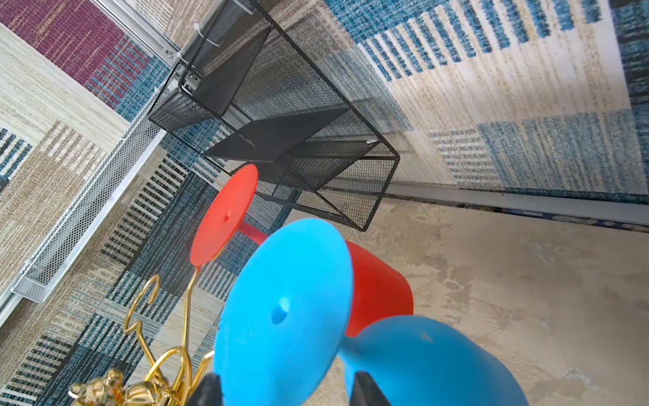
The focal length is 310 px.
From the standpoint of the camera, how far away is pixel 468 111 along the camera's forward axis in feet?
1.280

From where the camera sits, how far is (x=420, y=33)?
0.335 meters

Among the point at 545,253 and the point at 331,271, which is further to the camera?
the point at 545,253

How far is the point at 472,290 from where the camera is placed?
400 mm

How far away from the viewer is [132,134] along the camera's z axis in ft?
1.973

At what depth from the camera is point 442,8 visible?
30.4 cm

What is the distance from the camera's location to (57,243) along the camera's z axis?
1.718ft

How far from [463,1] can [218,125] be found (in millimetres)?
578

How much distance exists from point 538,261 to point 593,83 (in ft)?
0.567

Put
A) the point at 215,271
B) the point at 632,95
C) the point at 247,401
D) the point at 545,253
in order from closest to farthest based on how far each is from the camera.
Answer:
1. the point at 247,401
2. the point at 632,95
3. the point at 545,253
4. the point at 215,271

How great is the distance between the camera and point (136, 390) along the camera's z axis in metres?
0.158

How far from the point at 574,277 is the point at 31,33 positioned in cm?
87.0

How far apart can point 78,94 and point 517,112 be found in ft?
2.349

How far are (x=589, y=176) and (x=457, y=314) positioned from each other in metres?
0.195

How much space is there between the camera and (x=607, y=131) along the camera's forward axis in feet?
1.063

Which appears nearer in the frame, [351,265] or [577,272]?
[351,265]

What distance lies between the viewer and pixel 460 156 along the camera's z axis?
461 mm

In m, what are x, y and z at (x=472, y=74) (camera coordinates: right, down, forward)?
(0.148, -0.122, 0.347)

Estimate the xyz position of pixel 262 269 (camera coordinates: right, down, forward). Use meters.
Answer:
(-0.030, 0.029, 0.143)

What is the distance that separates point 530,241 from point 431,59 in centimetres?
22.4

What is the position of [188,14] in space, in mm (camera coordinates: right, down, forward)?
(-224, -288, 499)

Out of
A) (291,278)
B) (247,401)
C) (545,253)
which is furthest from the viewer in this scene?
(545,253)

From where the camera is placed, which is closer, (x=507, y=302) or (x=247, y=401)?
(x=247, y=401)
